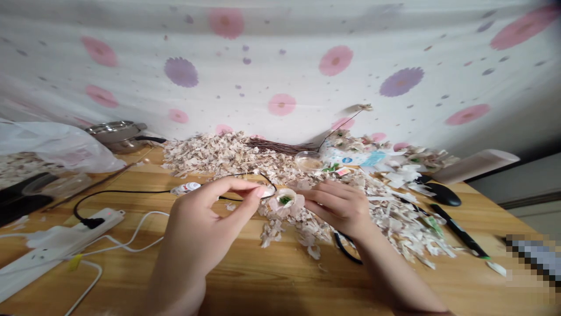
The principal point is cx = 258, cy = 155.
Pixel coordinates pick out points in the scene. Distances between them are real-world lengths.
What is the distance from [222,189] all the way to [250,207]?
0.109 feet

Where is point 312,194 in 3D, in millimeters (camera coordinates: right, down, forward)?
(67, 63, 170)

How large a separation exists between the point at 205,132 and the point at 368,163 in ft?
2.163

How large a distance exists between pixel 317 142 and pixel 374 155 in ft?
0.656

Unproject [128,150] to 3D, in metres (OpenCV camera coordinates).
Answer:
(-0.514, -0.028, 0.550)

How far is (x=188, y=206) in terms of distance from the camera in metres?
0.107

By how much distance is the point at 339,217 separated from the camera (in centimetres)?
16.1

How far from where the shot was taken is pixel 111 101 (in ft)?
1.608

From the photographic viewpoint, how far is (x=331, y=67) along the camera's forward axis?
0.356 m

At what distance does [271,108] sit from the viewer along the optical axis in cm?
47.0

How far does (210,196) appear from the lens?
0.117 m

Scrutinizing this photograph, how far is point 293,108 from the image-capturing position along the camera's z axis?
46.5cm

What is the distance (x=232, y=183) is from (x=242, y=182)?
0.012m

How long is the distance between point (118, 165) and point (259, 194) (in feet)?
1.973

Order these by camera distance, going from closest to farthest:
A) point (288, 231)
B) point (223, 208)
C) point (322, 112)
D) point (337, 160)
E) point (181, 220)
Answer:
1. point (181, 220)
2. point (288, 231)
3. point (223, 208)
4. point (322, 112)
5. point (337, 160)

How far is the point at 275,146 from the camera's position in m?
0.561

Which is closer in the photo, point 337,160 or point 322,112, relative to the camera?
point 322,112

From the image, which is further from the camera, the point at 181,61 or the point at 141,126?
the point at 141,126

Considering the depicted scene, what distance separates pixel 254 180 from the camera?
0.463 meters

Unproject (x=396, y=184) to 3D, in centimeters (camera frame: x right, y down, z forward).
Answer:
(47.1, 13.3, 47.3)

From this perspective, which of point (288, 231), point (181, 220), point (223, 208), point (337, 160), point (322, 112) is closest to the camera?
point (181, 220)

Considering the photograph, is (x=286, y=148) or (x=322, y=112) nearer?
(x=322, y=112)

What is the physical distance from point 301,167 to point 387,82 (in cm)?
39.9
